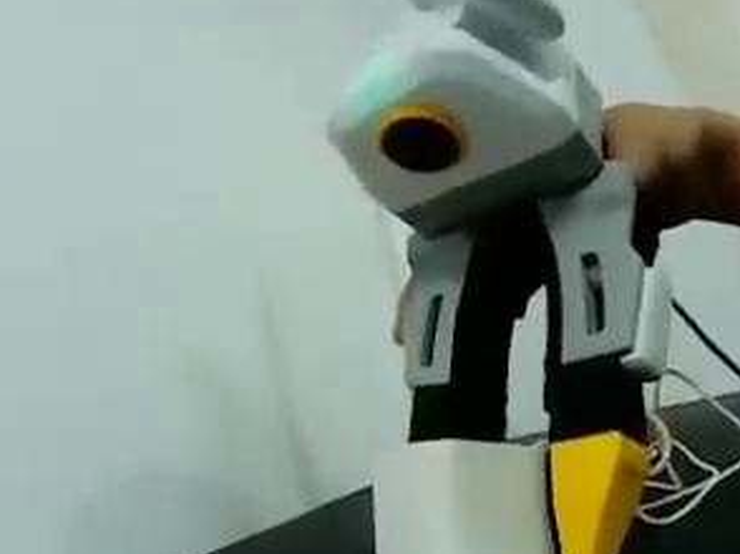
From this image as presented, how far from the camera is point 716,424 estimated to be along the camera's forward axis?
0.415 m

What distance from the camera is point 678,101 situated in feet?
2.093

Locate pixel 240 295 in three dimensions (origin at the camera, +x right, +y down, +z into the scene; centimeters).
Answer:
(-17.2, 1.9, 69.3)

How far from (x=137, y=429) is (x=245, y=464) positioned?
145 mm

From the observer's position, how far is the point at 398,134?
5.91 inches

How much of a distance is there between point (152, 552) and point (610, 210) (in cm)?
56.1

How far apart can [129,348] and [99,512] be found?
18.4 cm

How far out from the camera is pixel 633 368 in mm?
124

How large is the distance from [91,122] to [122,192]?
118 mm

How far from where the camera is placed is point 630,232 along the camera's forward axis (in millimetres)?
139

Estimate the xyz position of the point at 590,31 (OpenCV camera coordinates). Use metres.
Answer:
(0.317, -0.408, 0.733)

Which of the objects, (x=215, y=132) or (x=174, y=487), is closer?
(x=174, y=487)

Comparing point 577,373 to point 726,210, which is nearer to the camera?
point 577,373

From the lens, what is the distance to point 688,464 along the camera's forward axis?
30.9 centimetres

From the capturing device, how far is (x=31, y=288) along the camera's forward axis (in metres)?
0.514

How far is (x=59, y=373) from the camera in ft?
1.656

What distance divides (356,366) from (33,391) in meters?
0.456

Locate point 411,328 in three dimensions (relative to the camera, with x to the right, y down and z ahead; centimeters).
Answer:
(1.5, 1.8, 19.0)

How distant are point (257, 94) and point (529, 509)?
0.833 m

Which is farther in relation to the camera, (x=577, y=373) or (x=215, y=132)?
(x=215, y=132)

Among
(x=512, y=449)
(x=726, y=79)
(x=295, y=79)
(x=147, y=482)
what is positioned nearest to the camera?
(x=512, y=449)

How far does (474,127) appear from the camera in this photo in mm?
144

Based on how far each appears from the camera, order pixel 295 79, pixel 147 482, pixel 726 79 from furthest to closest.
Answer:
pixel 295 79 > pixel 726 79 > pixel 147 482
